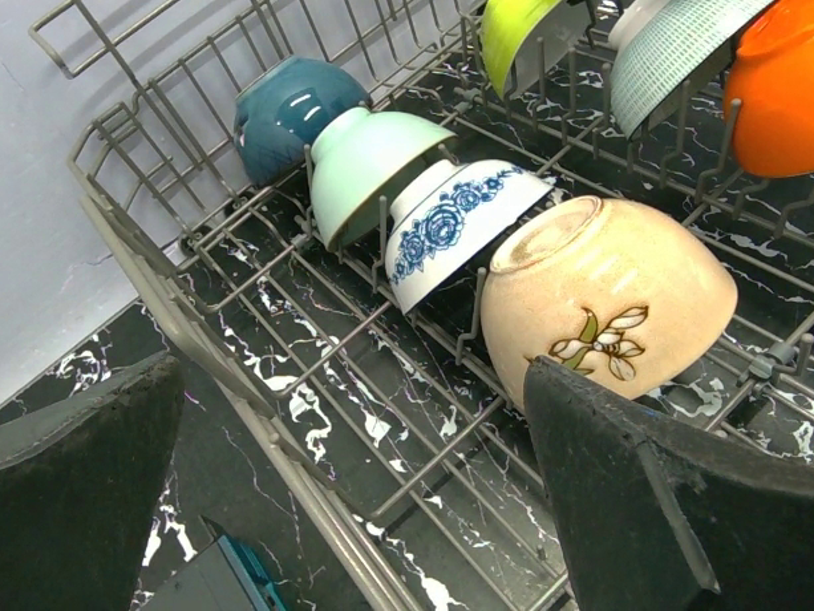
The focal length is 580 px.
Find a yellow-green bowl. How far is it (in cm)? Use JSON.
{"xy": [526, 0], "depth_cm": 39.1}
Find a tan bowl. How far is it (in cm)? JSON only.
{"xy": [612, 295], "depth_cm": 23.1}
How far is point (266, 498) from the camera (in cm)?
37.6
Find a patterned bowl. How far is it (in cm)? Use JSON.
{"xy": [679, 49], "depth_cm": 30.8}
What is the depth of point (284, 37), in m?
0.495
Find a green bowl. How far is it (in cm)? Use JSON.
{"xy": [373, 146], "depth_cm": 36.8}
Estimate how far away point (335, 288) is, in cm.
44.6
